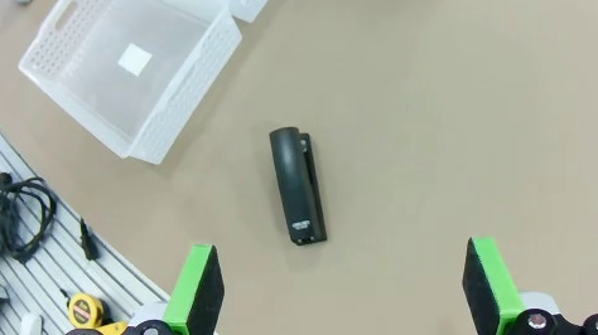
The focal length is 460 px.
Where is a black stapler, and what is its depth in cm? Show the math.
Pixel: (295, 187)
Edge pixels: (287, 128), (308, 243)
Span in pixels = sqrt((308 - 287)^2 + (243 - 128)^2) = 117 px
Actual span: about 11.7 cm
Depth = focal length * actual span / span in pixels = 460 * 11.7 / 117 = 46.0 cm
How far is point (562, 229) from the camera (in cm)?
41.0
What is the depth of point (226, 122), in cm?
53.1
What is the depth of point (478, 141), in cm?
46.0
